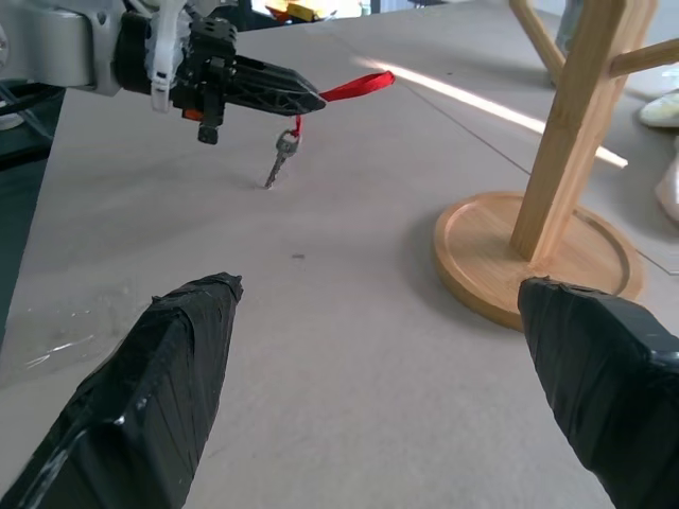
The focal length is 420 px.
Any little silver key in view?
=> Yes.
